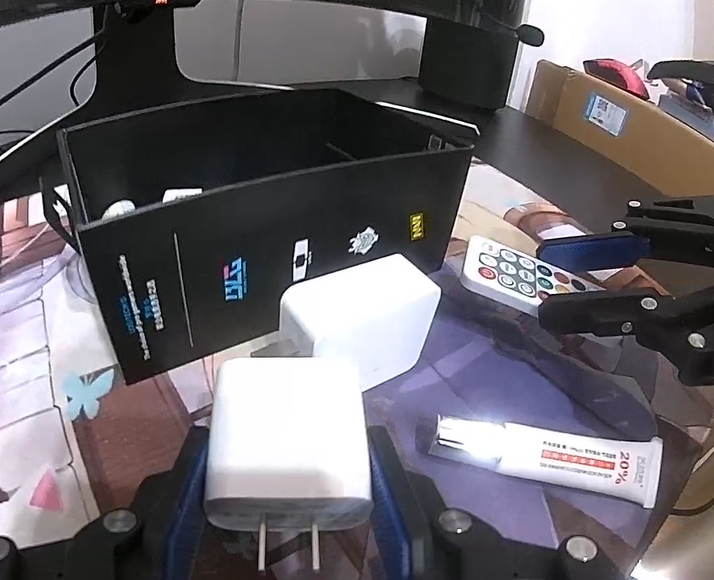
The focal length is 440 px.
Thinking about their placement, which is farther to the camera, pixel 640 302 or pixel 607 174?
pixel 607 174

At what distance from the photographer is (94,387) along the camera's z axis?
0.150 metres

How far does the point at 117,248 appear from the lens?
0.120 meters

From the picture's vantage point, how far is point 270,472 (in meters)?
0.094

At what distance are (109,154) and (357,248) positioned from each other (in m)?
0.144

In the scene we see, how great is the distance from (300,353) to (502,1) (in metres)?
0.571

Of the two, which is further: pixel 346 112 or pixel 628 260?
pixel 346 112

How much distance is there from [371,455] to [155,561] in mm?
60

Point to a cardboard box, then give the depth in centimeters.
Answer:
[610,132], 55.0 centimeters

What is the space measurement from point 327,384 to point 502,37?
581 mm

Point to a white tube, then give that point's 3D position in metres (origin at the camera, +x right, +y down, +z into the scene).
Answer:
(554, 457), at (0.074, 0.058, 0.138)

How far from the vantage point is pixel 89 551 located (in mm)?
56

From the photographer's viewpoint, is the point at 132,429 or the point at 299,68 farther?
the point at 299,68

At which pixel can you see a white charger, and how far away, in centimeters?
(290, 442), 10.1 centimeters

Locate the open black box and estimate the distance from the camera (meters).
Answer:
[263,273], 0.165 meters

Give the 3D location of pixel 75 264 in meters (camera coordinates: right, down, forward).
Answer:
(-0.157, -0.017, 0.207)

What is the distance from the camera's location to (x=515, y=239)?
29.2 centimetres

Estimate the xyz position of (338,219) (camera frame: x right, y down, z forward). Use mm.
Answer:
(-7, -28, 174)

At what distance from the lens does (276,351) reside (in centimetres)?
18.1

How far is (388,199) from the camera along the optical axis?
0.186m

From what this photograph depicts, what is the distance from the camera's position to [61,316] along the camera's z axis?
0.175 metres
